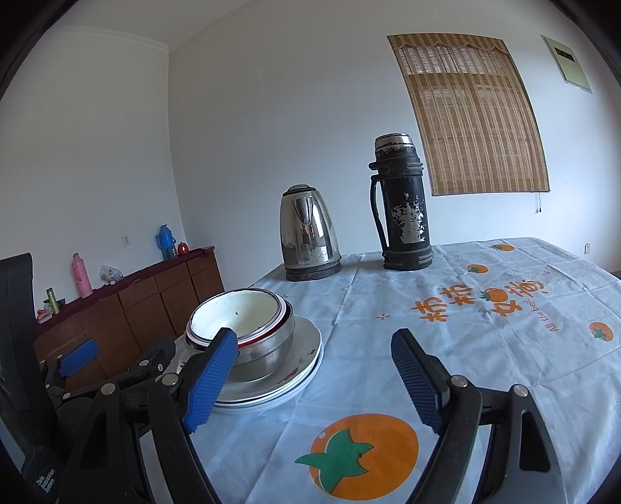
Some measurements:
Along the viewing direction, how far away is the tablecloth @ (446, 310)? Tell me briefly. Maybe 1.1 ft.
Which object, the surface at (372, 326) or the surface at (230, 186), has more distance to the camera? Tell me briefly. the surface at (230, 186)
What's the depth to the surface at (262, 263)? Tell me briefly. Looks like 7.5 ft.
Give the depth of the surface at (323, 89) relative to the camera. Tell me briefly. Roughly 5.2 ft.
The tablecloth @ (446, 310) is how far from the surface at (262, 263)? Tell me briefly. I get 6.8 ft.
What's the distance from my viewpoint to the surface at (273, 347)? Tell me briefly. Roughly 0.7 ft from the viewpoint.
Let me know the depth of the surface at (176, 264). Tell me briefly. 6.3 ft.
